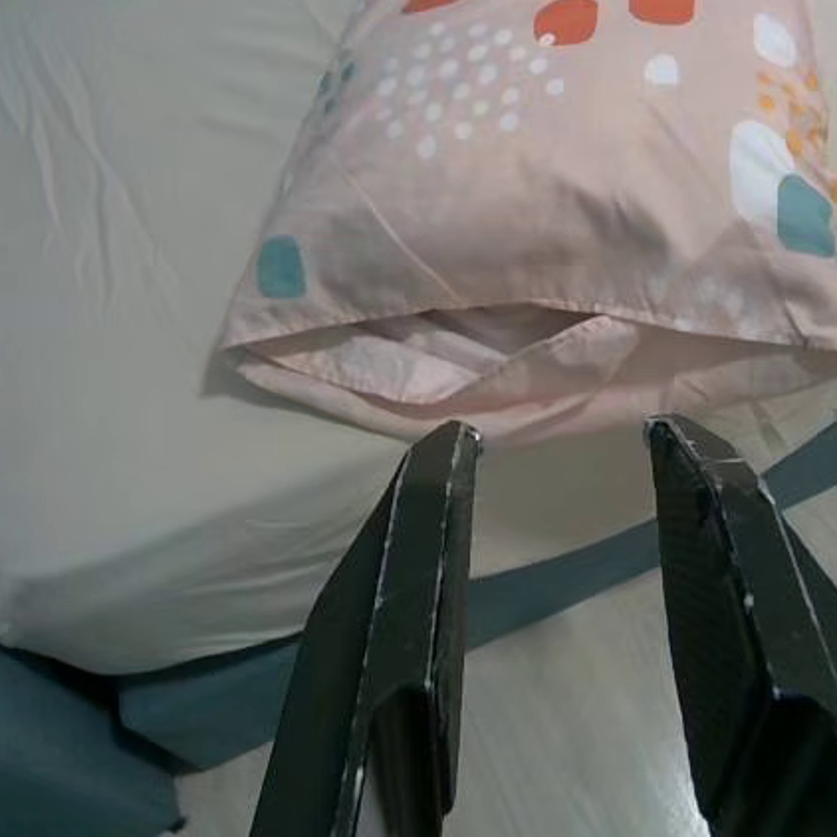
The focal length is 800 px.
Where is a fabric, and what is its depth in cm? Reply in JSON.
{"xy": [554, 221], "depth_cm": 49.0}
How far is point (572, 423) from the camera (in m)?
0.54
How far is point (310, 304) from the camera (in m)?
0.53
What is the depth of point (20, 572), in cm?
50.9
